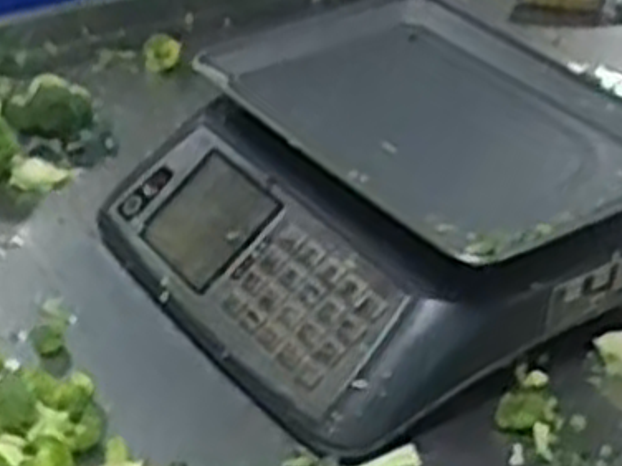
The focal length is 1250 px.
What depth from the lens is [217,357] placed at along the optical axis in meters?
0.83

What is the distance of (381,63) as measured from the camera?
1.01m

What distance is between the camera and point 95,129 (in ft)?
3.43

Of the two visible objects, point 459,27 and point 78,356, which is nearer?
point 78,356

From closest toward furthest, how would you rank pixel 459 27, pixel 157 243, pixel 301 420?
pixel 301 420 < pixel 157 243 < pixel 459 27

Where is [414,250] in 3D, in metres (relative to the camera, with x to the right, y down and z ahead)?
(0.063, 0.011, 0.779)

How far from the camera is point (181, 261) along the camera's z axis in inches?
34.58

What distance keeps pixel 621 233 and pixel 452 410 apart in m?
0.17

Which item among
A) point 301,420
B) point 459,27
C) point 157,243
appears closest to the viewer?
point 301,420

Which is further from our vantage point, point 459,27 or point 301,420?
point 459,27

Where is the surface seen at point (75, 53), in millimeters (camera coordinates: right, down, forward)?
(-223, -170, 1180)

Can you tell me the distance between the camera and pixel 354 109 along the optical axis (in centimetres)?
104.4

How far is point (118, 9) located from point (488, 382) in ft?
1.79

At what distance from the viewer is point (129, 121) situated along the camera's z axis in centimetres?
108.9

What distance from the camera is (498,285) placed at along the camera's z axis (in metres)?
0.79

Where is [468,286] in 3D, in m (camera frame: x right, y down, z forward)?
(0.097, 0.033, 0.780)

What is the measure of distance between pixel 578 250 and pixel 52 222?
15.82 inches

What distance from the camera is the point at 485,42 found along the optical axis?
974 millimetres

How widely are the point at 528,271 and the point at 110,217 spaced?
31.3 centimetres

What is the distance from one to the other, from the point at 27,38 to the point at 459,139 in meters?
0.42

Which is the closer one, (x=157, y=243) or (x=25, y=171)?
(x=157, y=243)

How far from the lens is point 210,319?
33.36 inches

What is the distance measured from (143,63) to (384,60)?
0.822ft
